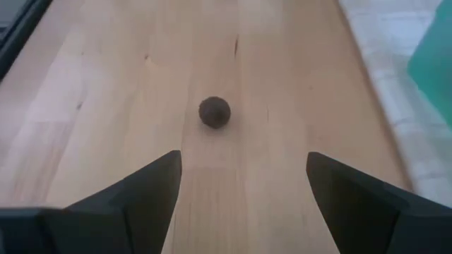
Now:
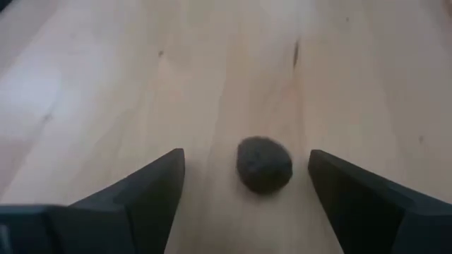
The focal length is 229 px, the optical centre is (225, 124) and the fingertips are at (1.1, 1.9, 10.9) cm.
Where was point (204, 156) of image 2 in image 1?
[182, 115]
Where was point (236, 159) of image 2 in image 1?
[199, 112]
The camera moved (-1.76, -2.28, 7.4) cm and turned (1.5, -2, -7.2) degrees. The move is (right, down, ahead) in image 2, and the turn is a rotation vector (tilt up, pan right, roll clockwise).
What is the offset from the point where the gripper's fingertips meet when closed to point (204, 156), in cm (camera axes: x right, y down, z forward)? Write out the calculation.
Same point in image 1: (182, 115)
Lens distortion: small
With the camera's turn undone = (182, 115) rotated by (-1.5, 2, 7.2) degrees = (191, 116)
Shift in y = 116 - 156 = -40 px
Pixels from centre = 116 - 124 = -8 px
Depth = (focal length * move down - pixels from centre * move ahead) / shift = (229 * (-2.28) - (-8) * 7.4) / (-40) = (-522.12 - (-59.2)) / (-40) = -462.92 / (-40) = 11.6 cm
Right of the camera = (x - centre x) * depth / focal length = (204 - 225) * 11.6 / 229 = -1.1 cm
Down from the camera = (y - centre y) * depth / focal length = (156 - 124) * 11.6 / 229 = 1.6 cm
Offset = (right, down, depth) - fingertips = (-1.1, 1.6, 11.6) - (1.1, 1.9, 10.9) = (-2.2, -0.3, 0.7) cm
Between the fingers? maybe
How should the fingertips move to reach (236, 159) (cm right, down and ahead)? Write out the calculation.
Same point in image 1: (199, 112)
Lens distortion: small
With the camera's turn undone = (199, 112) rotated by (-1.5, 2, 7.2) degrees = (208, 115)
Shift in y = 115 - 159 = -44 px
Pixels from centre = 115 - 124 = -9 px
Depth = (focal length * move down - pixels from centre * move ahead) / shift = (229 * (-2.28) - (-9) * 7.4) / (-44) = (-522.12 - (-66.6)) / (-44) = -455.52 / (-44) = 10.4 cm
Right of the camera = (x - centre x) * depth / focal length = (236 - 225) * 10.4 / 229 = 0.5 cm
Down from the camera = (y - centre y) * depth / focal length = (159 - 124) * 10.4 / 229 = 1.6 cm
Offset = (right, down, depth) - fingertips = (0.5, 1.6, 10.4) - (1.1, 1.9, 10.9) = (-0.6, -0.3, -0.5) cm
Between the fingers? yes
